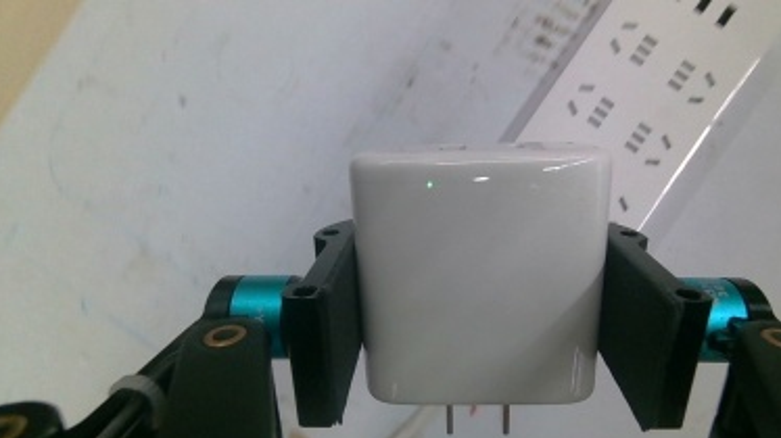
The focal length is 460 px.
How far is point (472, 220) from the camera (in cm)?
8.8
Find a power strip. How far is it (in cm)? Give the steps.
Position in the image: (660, 80)
Opposite edges: (591, 30), (715, 118)
Span in the image = √((715 - 591)² + (118 - 30)²) = 152 px
Physical span ≈ 8.4 cm
Distance = focal length · physical span / span in the image = 460 · 8.4 / 152 = 25.4 cm
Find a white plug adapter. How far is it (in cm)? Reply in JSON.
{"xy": [475, 276], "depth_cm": 9.1}
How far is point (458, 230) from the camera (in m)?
0.088
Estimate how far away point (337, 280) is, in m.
0.082
